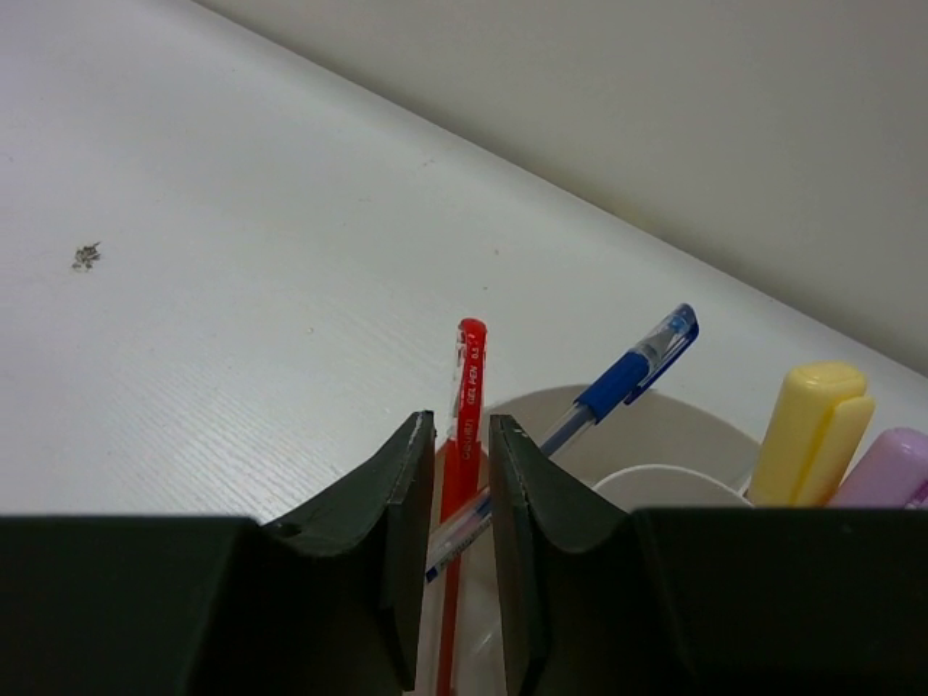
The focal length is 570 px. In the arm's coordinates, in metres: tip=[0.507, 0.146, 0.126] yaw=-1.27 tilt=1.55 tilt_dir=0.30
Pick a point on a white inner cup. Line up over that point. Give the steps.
White inner cup: at (645, 485)
Where the gripper would land: (453, 448)
Error right in the image ≈ 0.055 m
Error up in the image ≈ -0.006 m
Image right, in the arm's axes = (cos(yaw), sin(yaw)) = (cos(-1.27), sin(-1.27)) = (0.296, -0.955)
Image up, in the arm's axes = (-sin(yaw), cos(yaw)) = (0.955, 0.296)
Move = error right · image right + error up · image up = 0.055 · (0.296, -0.955) + (-0.006) · (0.955, 0.296) = (0.011, -0.054) m
Target = tip + move = (0.507, 0.146) + (0.011, -0.054) = (0.518, 0.092) m
Length of the move = √(0.011² + (-0.054)²) = 0.055 m
Lined up to begin with (within 0.02 m)? 0.055 ≥ 0.02, so no
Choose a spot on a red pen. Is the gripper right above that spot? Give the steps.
Red pen: at (461, 450)
Where the gripper would land: (453, 448)
Error right in the image ≈ 0.002 m
Error up in the image ≈ 0.000 m
Image right, in the arm's axes = (cos(yaw), sin(yaw)) = (cos(-1.27), sin(-1.27)) = (0.296, -0.955)
Image up, in the arm's axes = (-sin(yaw), cos(yaw)) = (0.955, 0.296)
Move = error right · image right + error up · image up = 0.002 · (0.296, -0.955) + 0.000 · (0.955, 0.296) = (0.001, -0.002) m
Target = tip + move = (0.507, 0.146) + (0.001, -0.002) = (0.508, 0.144) m
Length of the move = √(0.001² + (-0.002)²) = 0.002 m
Lined up (within 0.02 m)? 0.002 < 0.02, so yes
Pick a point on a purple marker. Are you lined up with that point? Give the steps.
Purple marker: at (888, 477)
Where the gripper would land: (453, 448)
Error right in the image ≈ 0.111 m
Error up in the image ≈ -0.010 m
Image right, in the arm's axes = (cos(yaw), sin(yaw)) = (cos(-1.27), sin(-1.27)) = (0.296, -0.955)
Image up, in the arm's axes = (-sin(yaw), cos(yaw)) = (0.955, 0.296)
Move = error right · image right + error up · image up = 0.111 · (0.296, -0.955) + (-0.010) · (0.955, 0.296) = (0.023, -0.109) m
Target = tip + move = (0.507, 0.146) + (0.023, -0.109) = (0.530, 0.037) m
Length of the move = √(0.023² + (-0.109)²) = 0.111 m
Lined up (within 0.02 m)? 0.111 ≥ 0.02, so no
